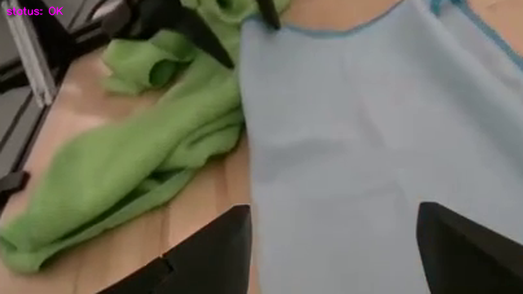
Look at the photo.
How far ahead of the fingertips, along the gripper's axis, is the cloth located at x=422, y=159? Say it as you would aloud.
Five inches.

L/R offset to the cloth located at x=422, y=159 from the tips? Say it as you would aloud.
Three inches to the right.

